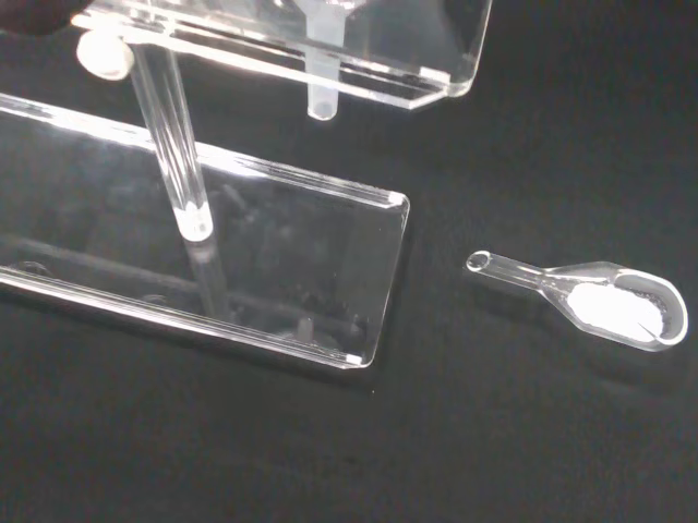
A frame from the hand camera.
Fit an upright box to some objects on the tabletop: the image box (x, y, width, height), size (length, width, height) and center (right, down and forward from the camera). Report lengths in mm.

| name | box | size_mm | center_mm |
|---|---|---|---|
| glass weighing funnel | [466, 251, 222, 101] | [104, 30, 26] | [110, 15, 321] |

